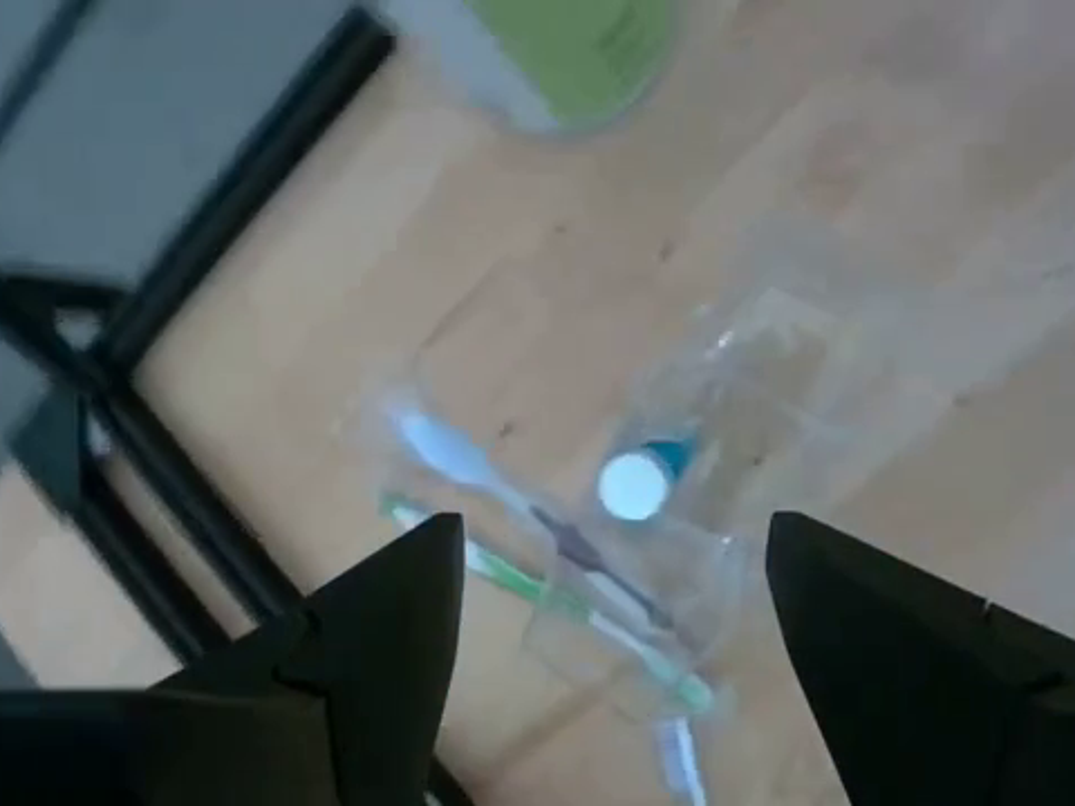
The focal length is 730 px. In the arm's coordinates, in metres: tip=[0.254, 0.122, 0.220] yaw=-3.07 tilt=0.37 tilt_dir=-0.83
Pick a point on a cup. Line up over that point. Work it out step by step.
Cup: pixel (695, 469)
Spot straight below the gripper: (686, 421)
Gap right in the picture ≈ 0.004 m
Gap up in the picture ≈ -0.021 m
Picture right, in the arm's axes = (cos(yaw), sin(yaw)) = (cos(-3.07), sin(-3.07)) = (-0.997, -0.072)
Picture up, in the arm's axes = (-sin(yaw), cos(yaw)) = (0.072, -0.997)
Move = gap right × picture right + gap up × picture up = 0.004 × (-0.997, -0.072) + (-0.021) × (0.072, -0.997) = (-0.005, 0.021) m
Goal = tip + move = (0.254, 0.122) + (-0.005, 0.021) = (0.249, 0.143) m
Distance to move = √((-0.005)² + 0.021²) = 0.022 m
Lined up before the move (within 0.02 m)? 0.022 ≥ 0.02, so no
